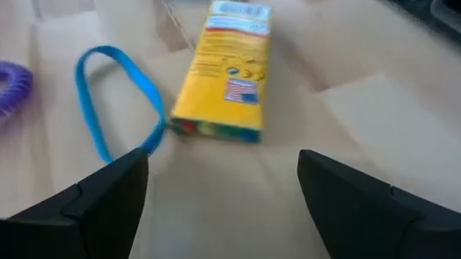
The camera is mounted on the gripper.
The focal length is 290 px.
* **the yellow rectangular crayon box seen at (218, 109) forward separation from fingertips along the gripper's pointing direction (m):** 0.014
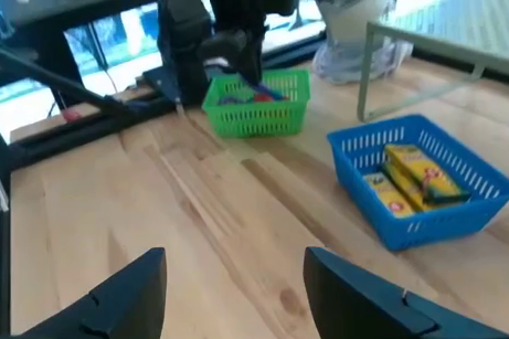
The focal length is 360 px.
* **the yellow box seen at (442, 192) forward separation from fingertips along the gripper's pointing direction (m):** 0.226
